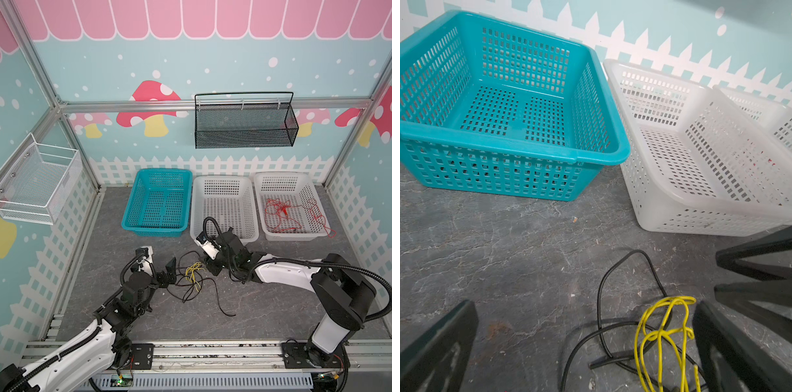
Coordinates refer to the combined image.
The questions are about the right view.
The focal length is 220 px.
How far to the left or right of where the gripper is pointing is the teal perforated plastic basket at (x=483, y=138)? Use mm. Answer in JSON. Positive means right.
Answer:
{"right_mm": -83}
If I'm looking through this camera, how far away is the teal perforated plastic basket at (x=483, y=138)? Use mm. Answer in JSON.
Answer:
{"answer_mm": 184}
